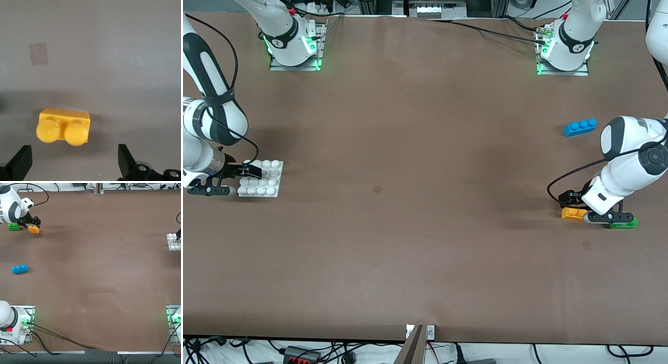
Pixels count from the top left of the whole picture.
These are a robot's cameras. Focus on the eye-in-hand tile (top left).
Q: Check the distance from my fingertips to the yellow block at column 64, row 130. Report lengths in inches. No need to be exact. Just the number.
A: 1
